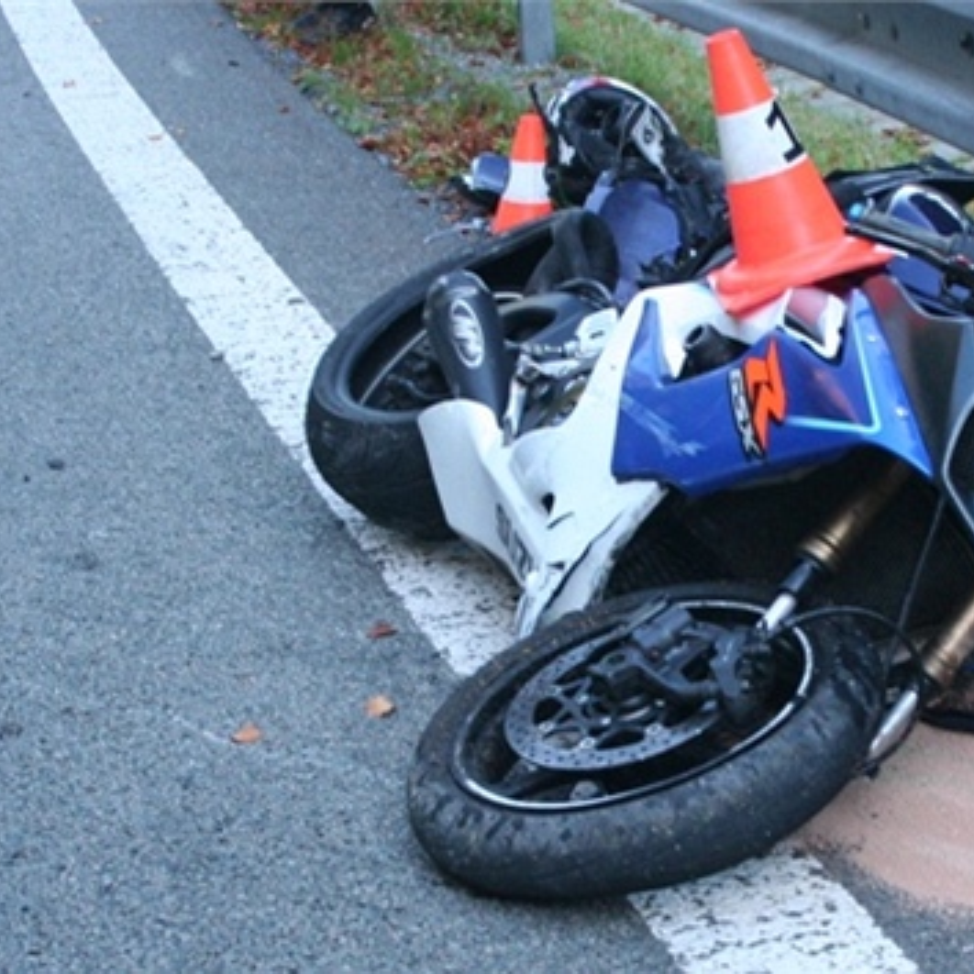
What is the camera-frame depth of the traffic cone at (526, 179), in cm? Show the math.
Edges: (532, 111), (502, 234)
Physical size parallel to the image plane ~ 35.9 cm
Size in pixels = sqrt((532 - 502)**2 + (234 - 111)**2) = 127 px
Focal length ~ 2290 px
Depth = focal length * physical size / size in pixels = 2290 * 35.9 / 127 = 647.3 cm
